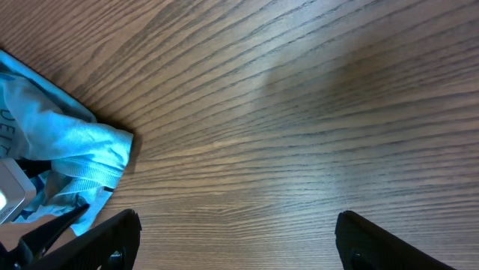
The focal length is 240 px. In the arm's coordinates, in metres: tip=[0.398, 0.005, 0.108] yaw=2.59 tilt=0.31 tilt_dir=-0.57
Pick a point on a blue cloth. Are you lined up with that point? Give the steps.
Blue cloth: pixel (52, 131)
Spot straight below the gripper: (282, 121)
Error right in the picture: about -0.220 m
Error up in the picture: about -0.026 m
Picture right, in the arm's axes = (cos(yaw), sin(yaw)) = (cos(2.59), sin(2.59)) = (-0.852, 0.524)
Picture up, in the arm's axes = (-sin(yaw), cos(yaw)) = (-0.524, -0.852)
Move = error right * picture right + error up * picture up = -0.220 * (-0.852, 0.524) + (-0.026) * (-0.524, -0.852) = (0.201, -0.093) m
Goal = tip + move = (0.398, 0.005) + (0.201, -0.093) = (0.599, -0.088) m
Distance to move = sqrt(0.201^2 + (-0.093)^2) = 0.221 m
Lined up (within 0.02 m)? 0.221 >= 0.02, so no
